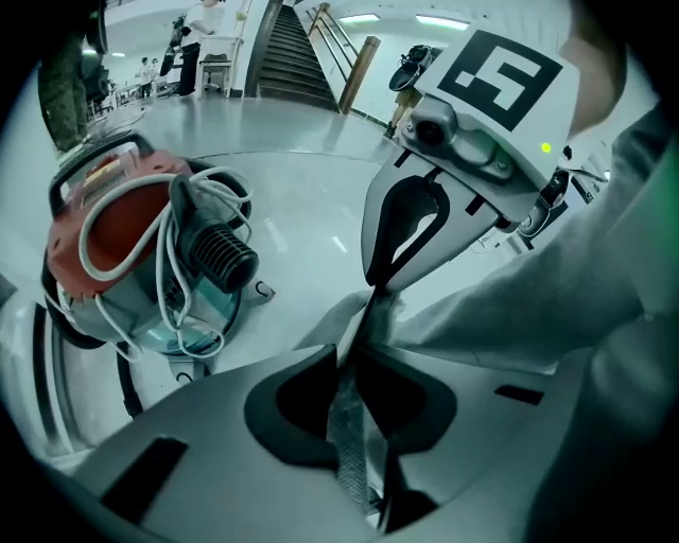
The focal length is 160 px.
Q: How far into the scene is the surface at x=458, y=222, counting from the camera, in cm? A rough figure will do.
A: roughly 9 cm
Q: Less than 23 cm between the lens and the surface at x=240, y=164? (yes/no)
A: no
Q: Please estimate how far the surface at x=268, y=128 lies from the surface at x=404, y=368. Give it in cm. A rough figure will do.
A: roughly 94 cm
